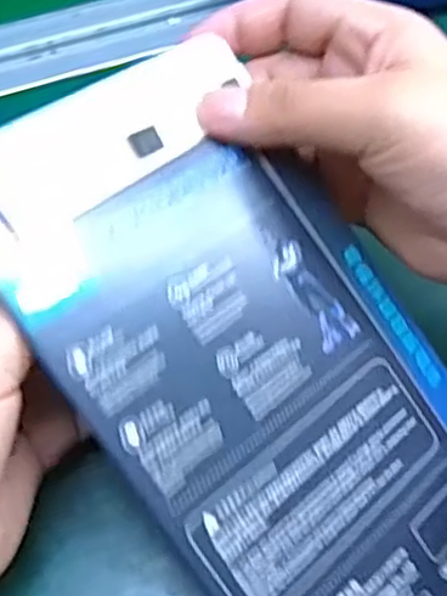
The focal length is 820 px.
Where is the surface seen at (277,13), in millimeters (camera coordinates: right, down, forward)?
(18, -95, 273)

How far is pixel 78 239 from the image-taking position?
0.774 ft

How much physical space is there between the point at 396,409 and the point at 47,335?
0.113 m

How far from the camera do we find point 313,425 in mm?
250

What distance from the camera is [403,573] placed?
250 mm

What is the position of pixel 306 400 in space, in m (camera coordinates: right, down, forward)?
(0.026, 0.031, 0.251)

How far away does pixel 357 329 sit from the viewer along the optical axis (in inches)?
10.39

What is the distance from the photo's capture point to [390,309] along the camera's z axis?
272 millimetres

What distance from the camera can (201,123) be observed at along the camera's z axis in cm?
26.1

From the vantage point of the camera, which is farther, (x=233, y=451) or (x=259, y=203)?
(x=259, y=203)

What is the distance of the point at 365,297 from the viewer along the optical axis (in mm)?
269

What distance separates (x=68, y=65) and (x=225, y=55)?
149 millimetres

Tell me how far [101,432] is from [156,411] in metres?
0.016

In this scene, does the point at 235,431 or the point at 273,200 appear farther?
the point at 273,200

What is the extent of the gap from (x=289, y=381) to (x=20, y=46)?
234 millimetres

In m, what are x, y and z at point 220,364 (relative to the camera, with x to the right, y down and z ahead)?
(-0.001, 0.020, 0.243)

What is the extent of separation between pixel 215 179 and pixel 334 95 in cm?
4.5

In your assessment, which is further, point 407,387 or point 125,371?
point 407,387

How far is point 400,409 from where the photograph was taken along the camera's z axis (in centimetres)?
26.4

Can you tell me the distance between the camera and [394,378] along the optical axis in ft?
0.870

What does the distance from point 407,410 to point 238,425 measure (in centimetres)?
6.0
